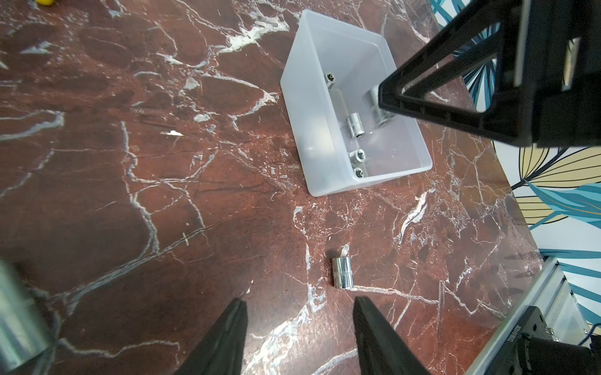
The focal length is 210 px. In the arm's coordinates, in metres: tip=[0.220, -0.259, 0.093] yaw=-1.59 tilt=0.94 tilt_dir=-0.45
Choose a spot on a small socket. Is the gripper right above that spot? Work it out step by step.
Small socket: at (357, 155)
Going straight down, the gripper lands at: (247, 290)
Error right in the picture ~ 0.114 m
Error up in the picture ~ 0.129 m
Picture right, in the arm's axes = (cos(yaw), sin(yaw)) = (cos(-1.59), sin(-1.59)) = (-0.019, -1.000)
Picture up, in the arm's axes = (-sin(yaw), cos(yaw)) = (1.000, -0.019)
Move = error right * picture right + error up * picture up = 0.114 * (-0.019, -1.000) + 0.129 * (1.000, -0.019) = (0.127, -0.116) m
New position = tip + move = (0.220, -0.259) + (0.127, -0.116) = (0.347, -0.375) m
Distance to move = sqrt(0.127**2 + (-0.116)**2) = 0.172 m
Lined up (within 0.02 m)? 0.172 >= 0.02, so no
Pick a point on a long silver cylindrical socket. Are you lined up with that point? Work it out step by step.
Long silver cylindrical socket: at (341, 263)
Going straight down, the gripper lands at: (247, 290)
Error right in the picture ~ 0.082 m
Error up in the picture ~ 0.019 m
Picture right, in the arm's axes = (cos(yaw), sin(yaw)) = (cos(-1.59), sin(-1.59)) = (-0.019, -1.000)
Picture up, in the arm's axes = (-sin(yaw), cos(yaw)) = (1.000, -0.019)
Move = error right * picture right + error up * picture up = 0.082 * (-0.019, -1.000) + 0.019 * (1.000, -0.019) = (0.017, -0.082) m
New position = tip + move = (0.220, -0.259) + (0.017, -0.082) = (0.237, -0.341) m
Distance to move = sqrt(0.017**2 + (-0.082)**2) = 0.084 m
Lined up (within 0.02 m)? 0.084 >= 0.02, so no
